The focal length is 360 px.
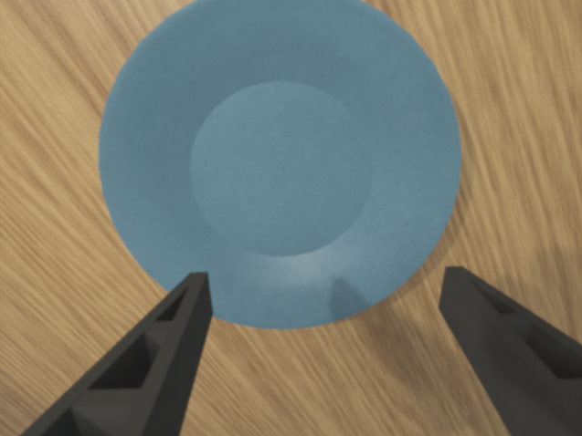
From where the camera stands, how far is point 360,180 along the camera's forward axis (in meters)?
0.176

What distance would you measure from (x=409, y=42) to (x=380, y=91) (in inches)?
0.86

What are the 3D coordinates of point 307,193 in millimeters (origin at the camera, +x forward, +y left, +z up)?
(178, -8, 12)

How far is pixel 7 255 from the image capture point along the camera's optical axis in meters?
0.195

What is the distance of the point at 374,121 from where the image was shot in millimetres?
161

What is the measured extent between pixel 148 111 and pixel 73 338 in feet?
0.505

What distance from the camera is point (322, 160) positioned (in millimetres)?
172

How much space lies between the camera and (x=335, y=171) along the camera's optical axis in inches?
6.84

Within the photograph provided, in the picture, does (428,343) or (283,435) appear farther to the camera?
(283,435)

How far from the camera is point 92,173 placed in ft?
0.580

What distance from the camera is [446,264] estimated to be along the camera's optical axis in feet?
0.659

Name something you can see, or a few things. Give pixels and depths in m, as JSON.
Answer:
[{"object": "plate", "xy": [280, 156], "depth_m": 0.170}]

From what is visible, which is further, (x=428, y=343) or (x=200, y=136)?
(x=428, y=343)

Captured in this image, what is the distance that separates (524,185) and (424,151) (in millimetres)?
65

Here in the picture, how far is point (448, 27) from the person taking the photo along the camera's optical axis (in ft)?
0.501

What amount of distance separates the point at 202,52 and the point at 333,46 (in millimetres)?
52

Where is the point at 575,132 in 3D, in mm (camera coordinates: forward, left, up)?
(172, -135, 40)

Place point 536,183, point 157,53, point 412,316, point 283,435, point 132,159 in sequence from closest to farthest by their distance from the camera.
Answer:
1. point 157,53
2. point 132,159
3. point 536,183
4. point 412,316
5. point 283,435
